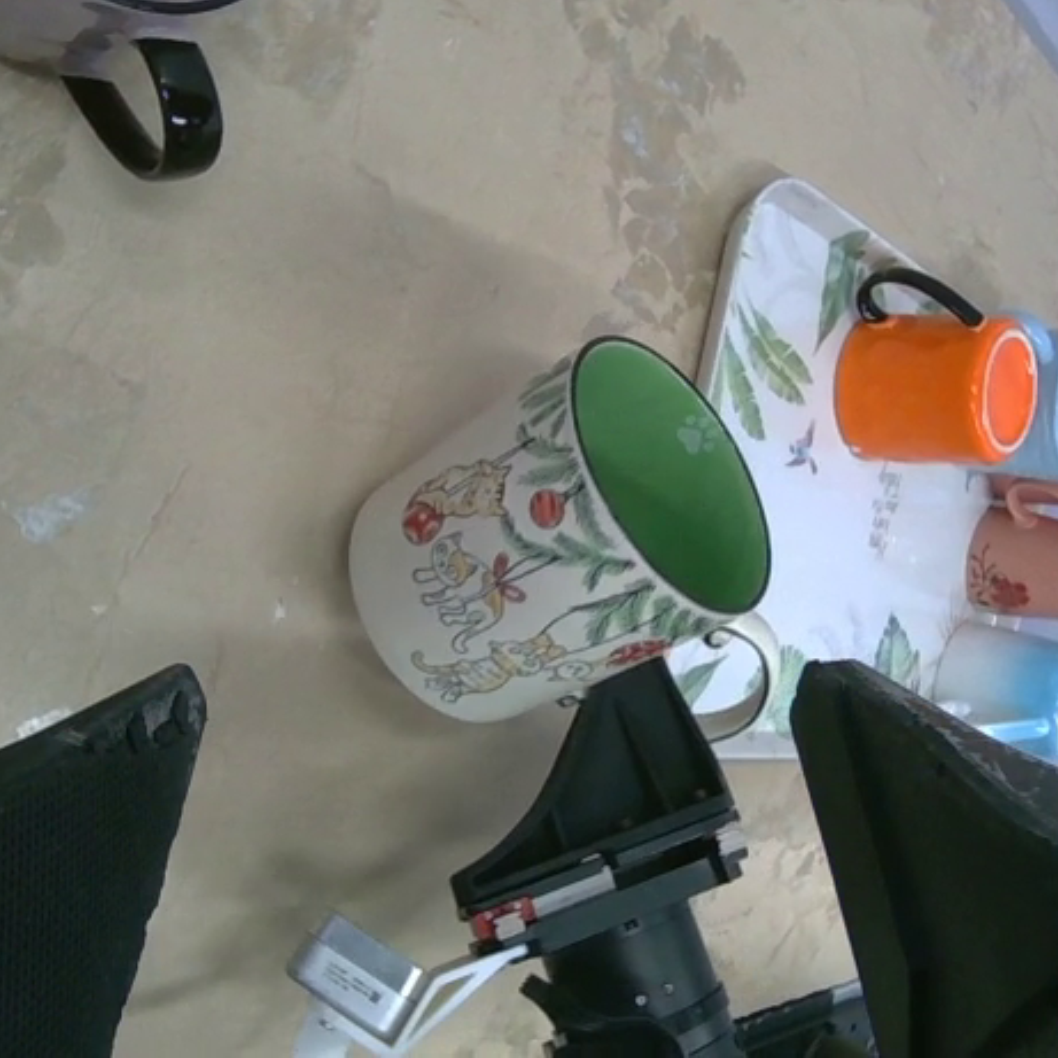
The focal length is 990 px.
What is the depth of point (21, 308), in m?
0.288
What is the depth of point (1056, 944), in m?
0.082
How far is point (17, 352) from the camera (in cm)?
28.9
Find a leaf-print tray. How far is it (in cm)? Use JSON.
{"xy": [868, 519], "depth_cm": 62.5}
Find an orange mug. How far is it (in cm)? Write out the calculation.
Position in the image: (937, 370)
Edges: (839, 358), (1036, 376)
Span in the image = sqrt((1036 - 839)^2 + (376 - 358)^2) = 198 px
Physical span: about 10.9 cm
Depth = focal length * physical span / span in the image = 990 * 10.9 / 198 = 54.5 cm
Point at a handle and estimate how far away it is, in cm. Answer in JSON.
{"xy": [173, 58], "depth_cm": 23.4}
